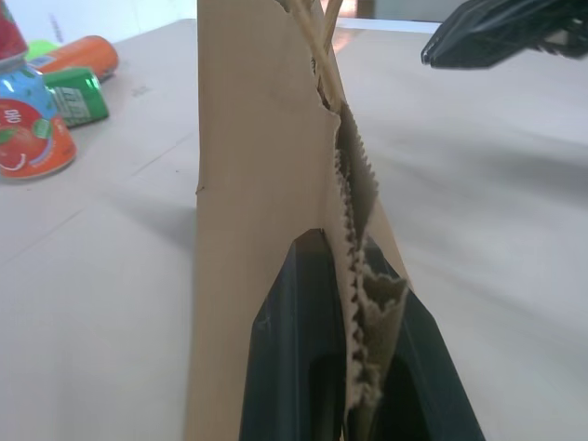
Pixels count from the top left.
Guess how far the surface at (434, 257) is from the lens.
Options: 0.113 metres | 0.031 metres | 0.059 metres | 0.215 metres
0.215 metres

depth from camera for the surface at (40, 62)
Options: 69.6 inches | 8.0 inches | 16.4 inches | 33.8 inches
16.4 inches

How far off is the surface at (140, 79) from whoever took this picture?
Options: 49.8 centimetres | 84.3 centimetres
49.8 centimetres

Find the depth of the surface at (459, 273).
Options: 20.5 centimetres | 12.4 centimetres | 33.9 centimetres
20.5 centimetres

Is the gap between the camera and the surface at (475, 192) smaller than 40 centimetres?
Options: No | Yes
Yes

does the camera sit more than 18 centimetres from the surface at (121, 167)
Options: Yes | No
Yes

